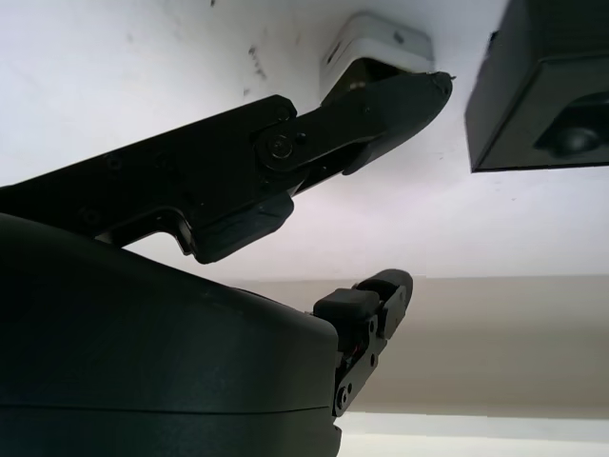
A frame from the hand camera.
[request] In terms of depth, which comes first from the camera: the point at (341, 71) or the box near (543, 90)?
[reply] From the camera's viewpoint, the closer of the point at (341, 71) and the box near (543, 90) is the box near (543, 90).
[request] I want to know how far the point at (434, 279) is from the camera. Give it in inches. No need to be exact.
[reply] The distance between the lens and the point at (434, 279) is 29 in.
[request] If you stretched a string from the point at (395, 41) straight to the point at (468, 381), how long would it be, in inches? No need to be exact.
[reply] A straight line from the point at (395, 41) to the point at (468, 381) would be 34 in long.
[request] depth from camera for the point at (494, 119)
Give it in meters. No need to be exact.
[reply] Seen from the camera, the point at (494, 119) lies at a depth of 0.16 m.
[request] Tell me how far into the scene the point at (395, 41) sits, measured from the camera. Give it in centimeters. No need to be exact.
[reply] In this image, the depth of the point at (395, 41) is roughly 16 cm.
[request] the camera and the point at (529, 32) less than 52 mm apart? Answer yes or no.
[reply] no
